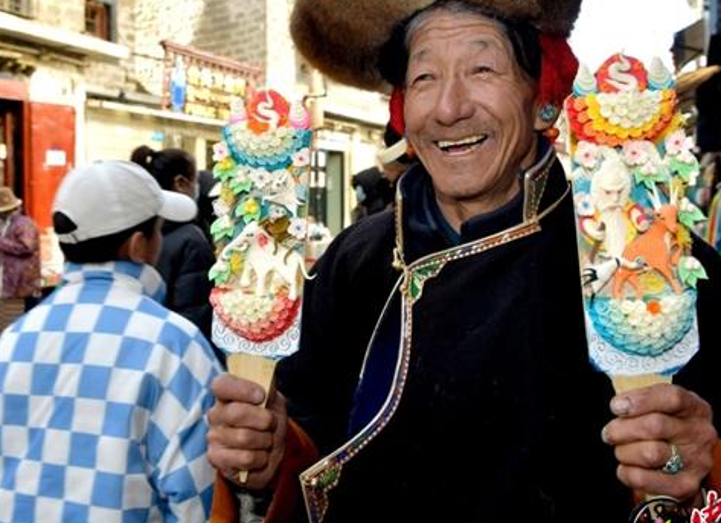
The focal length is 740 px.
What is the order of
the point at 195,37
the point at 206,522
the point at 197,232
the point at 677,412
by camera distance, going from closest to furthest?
the point at 677,412, the point at 206,522, the point at 197,232, the point at 195,37

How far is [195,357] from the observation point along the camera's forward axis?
1.99m

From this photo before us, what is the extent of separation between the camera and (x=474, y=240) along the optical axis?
5.19 feet

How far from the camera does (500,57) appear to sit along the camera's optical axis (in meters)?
1.59

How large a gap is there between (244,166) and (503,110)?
1.87 ft

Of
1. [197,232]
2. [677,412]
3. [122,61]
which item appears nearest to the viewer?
[677,412]

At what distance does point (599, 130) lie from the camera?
1.30 meters

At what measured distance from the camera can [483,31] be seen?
1.60 metres

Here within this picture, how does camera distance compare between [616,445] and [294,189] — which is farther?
[294,189]

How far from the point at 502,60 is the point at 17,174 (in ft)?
39.2

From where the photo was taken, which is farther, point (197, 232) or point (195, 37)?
point (195, 37)

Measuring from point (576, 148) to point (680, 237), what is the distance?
0.24 metres

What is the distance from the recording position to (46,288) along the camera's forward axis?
9.43 m

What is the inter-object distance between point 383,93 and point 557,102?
49 centimetres

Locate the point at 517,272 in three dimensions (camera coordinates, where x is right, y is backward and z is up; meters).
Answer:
(0.32, -1.51, -0.02)

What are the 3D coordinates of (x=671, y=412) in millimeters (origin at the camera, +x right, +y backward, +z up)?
(499, -1195, -242)

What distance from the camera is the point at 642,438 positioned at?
1184 millimetres

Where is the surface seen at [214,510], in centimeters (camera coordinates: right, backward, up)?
(-30, -157, -51)

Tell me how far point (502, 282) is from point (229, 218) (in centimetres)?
60

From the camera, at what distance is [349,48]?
6.16 ft

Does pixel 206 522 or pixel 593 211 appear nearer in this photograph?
pixel 593 211

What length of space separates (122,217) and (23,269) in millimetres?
5713

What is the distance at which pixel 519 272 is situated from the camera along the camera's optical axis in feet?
4.96
